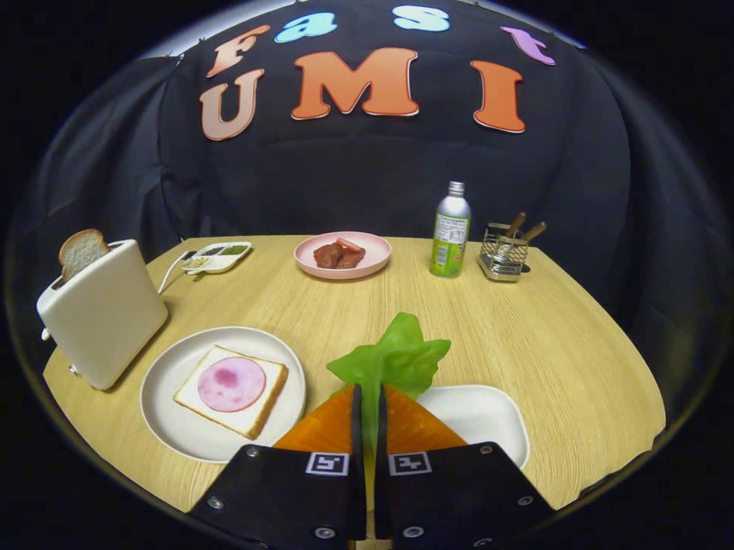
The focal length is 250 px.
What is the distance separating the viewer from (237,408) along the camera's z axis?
179 mm

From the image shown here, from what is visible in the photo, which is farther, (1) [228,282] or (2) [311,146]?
(2) [311,146]

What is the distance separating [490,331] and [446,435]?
0.289m

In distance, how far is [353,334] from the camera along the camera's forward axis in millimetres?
331

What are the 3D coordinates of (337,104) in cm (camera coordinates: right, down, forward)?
(-8.8, -57.8, 56.6)

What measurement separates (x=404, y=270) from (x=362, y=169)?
39.6cm

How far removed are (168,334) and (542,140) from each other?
1.025 m

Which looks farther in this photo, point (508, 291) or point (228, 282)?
point (228, 282)

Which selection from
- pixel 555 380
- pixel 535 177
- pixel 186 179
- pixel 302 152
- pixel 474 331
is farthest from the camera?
pixel 186 179

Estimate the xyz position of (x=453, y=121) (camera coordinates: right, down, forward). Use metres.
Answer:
(0.238, -0.497, 0.541)

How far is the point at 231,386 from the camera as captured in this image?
0.202 m

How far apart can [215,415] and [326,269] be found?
0.341 metres

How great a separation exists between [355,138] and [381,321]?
1.971 ft

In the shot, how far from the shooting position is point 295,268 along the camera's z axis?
53.3cm

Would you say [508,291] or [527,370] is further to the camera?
[508,291]

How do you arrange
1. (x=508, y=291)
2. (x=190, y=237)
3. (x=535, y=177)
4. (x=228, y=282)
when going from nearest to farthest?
(x=508, y=291), (x=228, y=282), (x=535, y=177), (x=190, y=237)

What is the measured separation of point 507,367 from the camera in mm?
256

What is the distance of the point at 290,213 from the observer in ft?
2.657

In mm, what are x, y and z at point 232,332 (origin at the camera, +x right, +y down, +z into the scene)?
(-176, 84, 285)

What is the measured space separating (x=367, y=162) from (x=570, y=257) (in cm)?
73.5

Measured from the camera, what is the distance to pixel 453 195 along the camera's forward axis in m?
0.404

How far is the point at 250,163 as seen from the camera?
2.398ft

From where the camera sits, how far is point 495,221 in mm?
684
